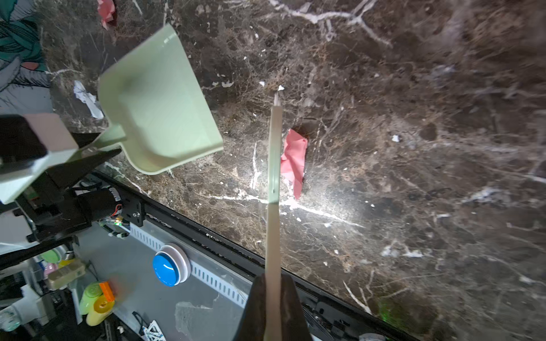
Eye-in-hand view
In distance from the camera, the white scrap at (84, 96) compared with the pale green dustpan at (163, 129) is farther.
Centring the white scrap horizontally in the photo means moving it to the right.
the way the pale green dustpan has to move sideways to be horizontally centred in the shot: right.
